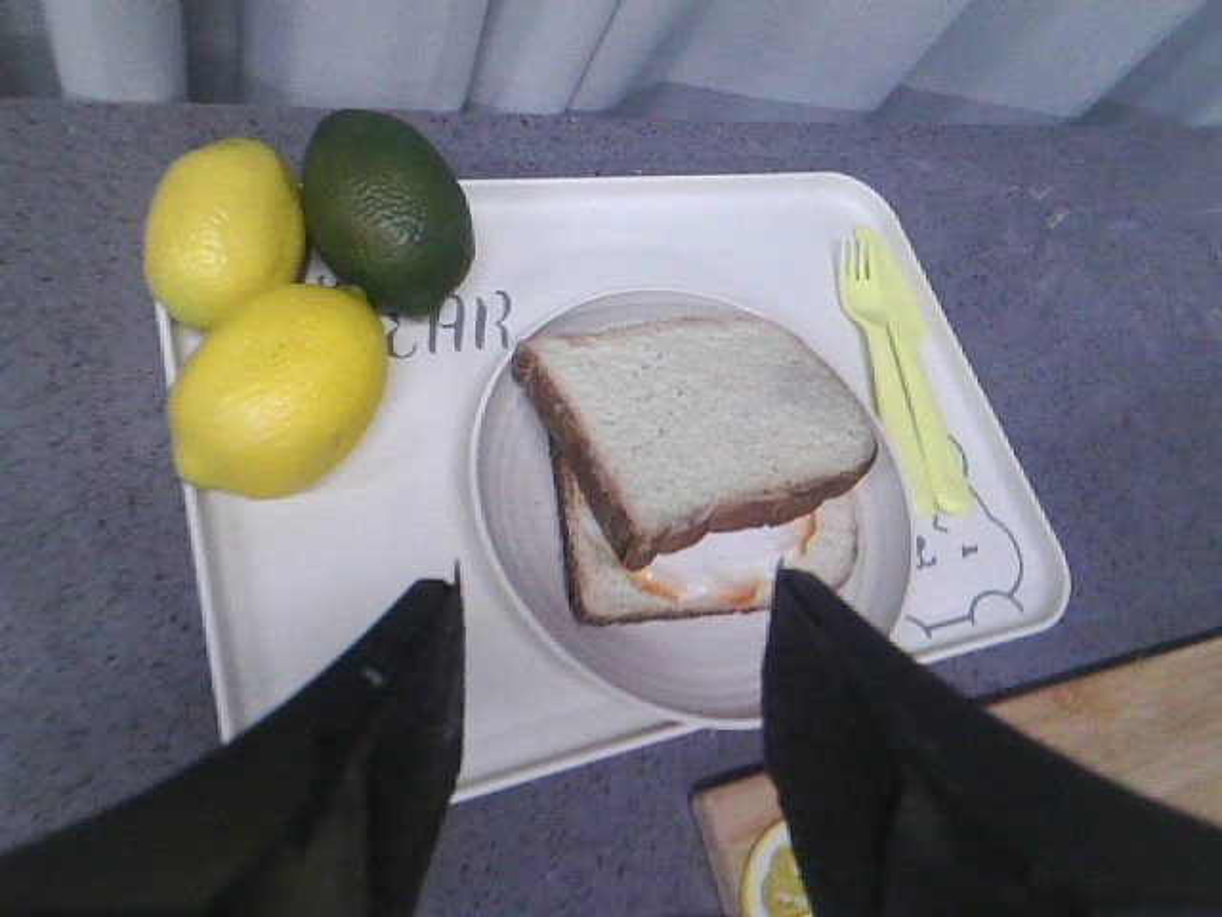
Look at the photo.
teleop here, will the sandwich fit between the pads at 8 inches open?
Yep
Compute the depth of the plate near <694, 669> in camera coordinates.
15.0 inches
